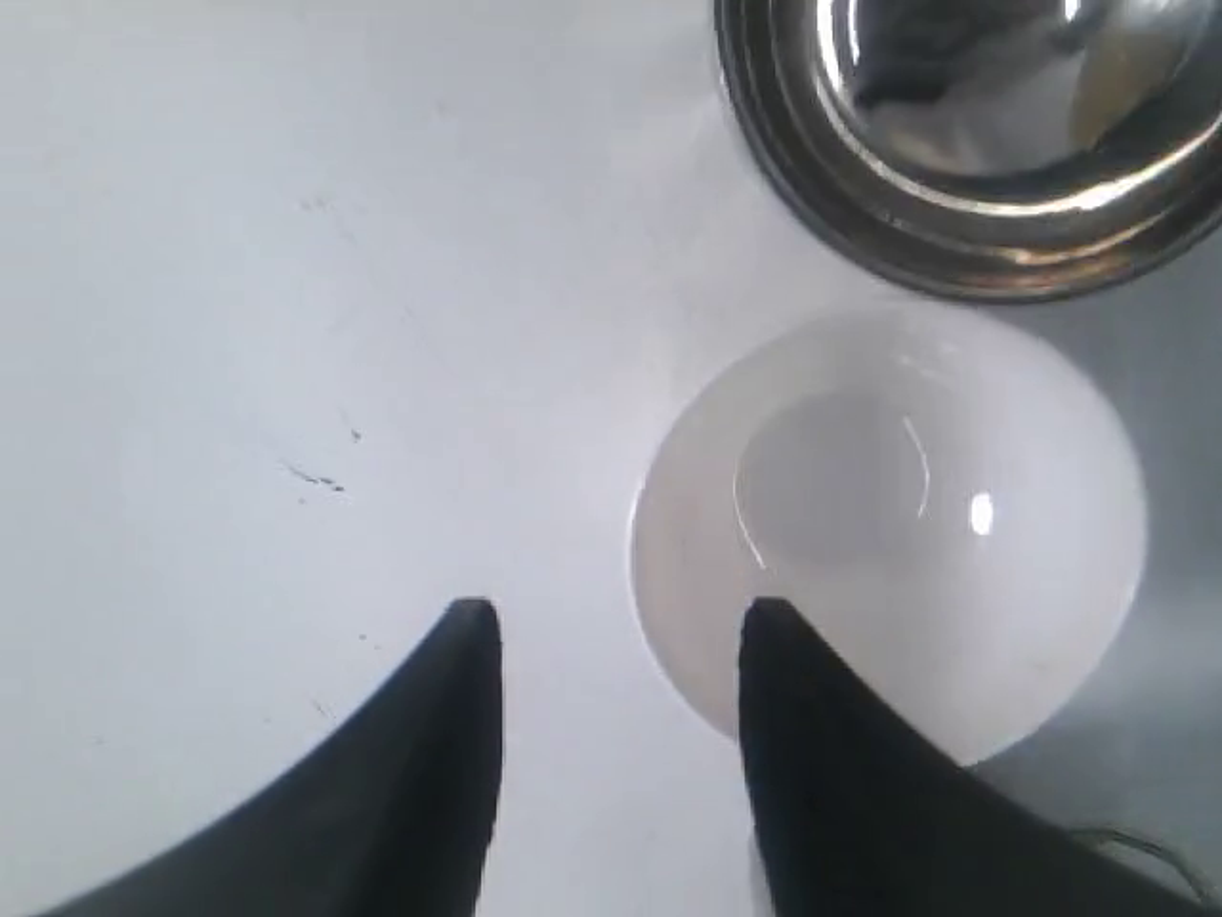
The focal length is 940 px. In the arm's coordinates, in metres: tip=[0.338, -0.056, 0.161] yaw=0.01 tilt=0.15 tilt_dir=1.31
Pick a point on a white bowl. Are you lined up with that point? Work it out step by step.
White bowl: at (909, 472)
Going straight down, the gripper lands at: (592, 416)
Gap right in the image ≈ 0.091 m
Gap up in the image ≈ -0.017 m
Image right, in the arm's axes = (cos(yaw), sin(yaw)) = (cos(0.01), sin(0.01)) = (1.000, 0.010)
Image up, in the arm's axes = (-sin(yaw), cos(yaw)) = (-0.010, 1.000)
Move = gap right * image right + gap up * image up = 0.091 * (1.000, 0.010) + (-0.017) * (-0.010, 1.000) = (0.091, -0.016) m
Goal = tip + move = (0.338, -0.056) + (0.091, -0.016) = (0.429, -0.072) m
Length of the move = sqrt(0.091^2 + (-0.016)^2) = 0.092 m
Lined up (within 0.02 m)? 0.092 >= 0.02, so no
